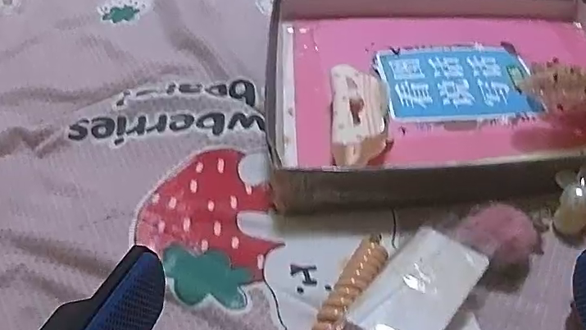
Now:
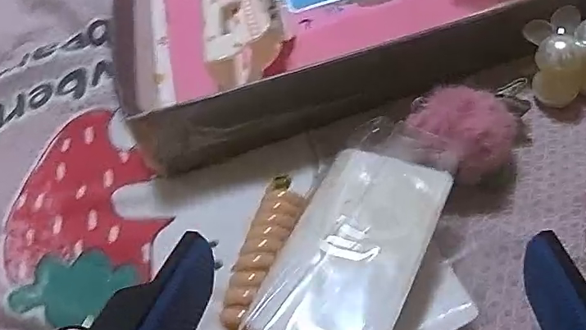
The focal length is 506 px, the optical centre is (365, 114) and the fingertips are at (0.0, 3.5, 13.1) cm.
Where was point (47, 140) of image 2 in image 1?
[183, 159]
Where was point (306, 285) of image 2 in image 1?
[390, 302]
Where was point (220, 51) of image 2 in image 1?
[345, 137]
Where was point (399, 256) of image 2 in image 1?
[448, 299]
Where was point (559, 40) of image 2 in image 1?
[579, 188]
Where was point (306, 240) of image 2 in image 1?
[390, 276]
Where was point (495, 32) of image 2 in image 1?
[536, 174]
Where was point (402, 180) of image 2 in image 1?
[458, 254]
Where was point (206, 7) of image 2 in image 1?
[338, 101]
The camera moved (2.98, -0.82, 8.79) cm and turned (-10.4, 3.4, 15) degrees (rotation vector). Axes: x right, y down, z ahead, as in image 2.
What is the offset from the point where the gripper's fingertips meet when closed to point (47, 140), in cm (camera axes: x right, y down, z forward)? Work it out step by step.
In image 1: (183, 159)
Lens distortion: too large to triangulate
Estimated depth ~ 21.8 cm
Right of the camera ~ -16.0 cm
Down from the camera ~ 1.3 cm
Offset = (right, down, depth) - fingertips = (-16.0, 1.3, 21.8) - (0.0, 3.5, 13.1) = (-16.0, -2.2, 8.7) cm
Between the fingers? no
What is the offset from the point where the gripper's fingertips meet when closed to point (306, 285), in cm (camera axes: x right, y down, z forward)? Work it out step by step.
In image 1: (390, 302)
Lens distortion: small
Without the rotation = (390, 302) rotated by (10.4, -3.4, -15) degrees = (394, 195)
Parallax in y = 195 - 285 = -90 px
Pixels from centre = 195 - 114 = 81 px
Depth = (focal length * move down - pixels from centre * move ahead) / parallax = (506 * (-0.82) - 81 * 8.79) / (-90) = (-414.92 - 711.99) / (-90) = -1126.91 / (-90) = 12.5 cm
Right of the camera = (x - centre x) * depth / focal length = (306 - 365) * 12.5 / 506 = -1.5 cm
Down from the camera = (y - centre y) * depth / focal length = (285 - 114) * 12.5 / 506 = 4.2 cm
Offset = (right, down, depth) - fingertips = (-1.5, 4.2, 12.5) - (0.0, 3.5, 13.1) = (-1.5, 0.7, -0.6) cm
Between the fingers? yes
